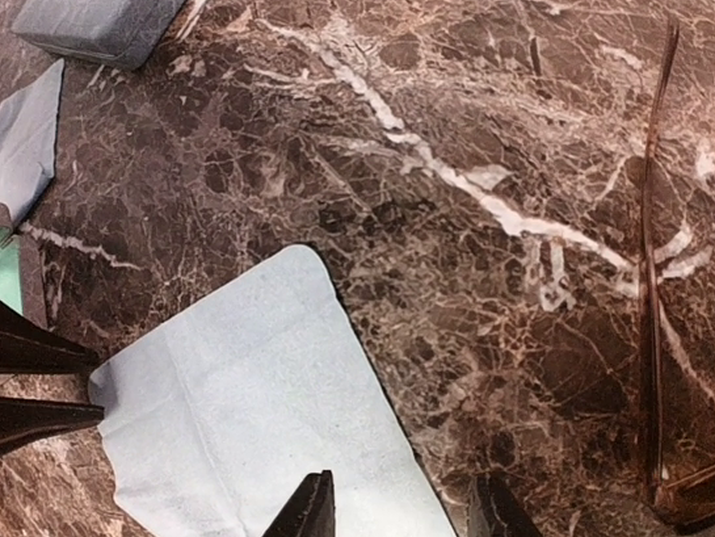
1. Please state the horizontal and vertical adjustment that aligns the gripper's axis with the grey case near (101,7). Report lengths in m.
left: 0.150 m, up: 0.132 m
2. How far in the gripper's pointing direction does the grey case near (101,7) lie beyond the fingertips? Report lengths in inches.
about 5.6 in
